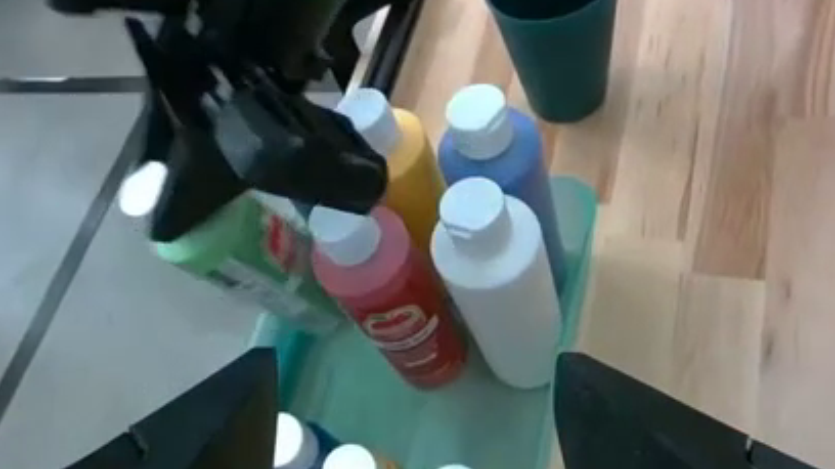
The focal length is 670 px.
in-plane offset from the gripper's centerline to the blue bottle at (498,146) (centimetres; positive means right and down) = (5, -1)
the white bottle at (498,283) lateral offset from the jaws (centimetres; count right as positive) = 5
forward distance from the gripper tips along the gripper's axis to the red bottle at (385,293) (centimetres) = 19
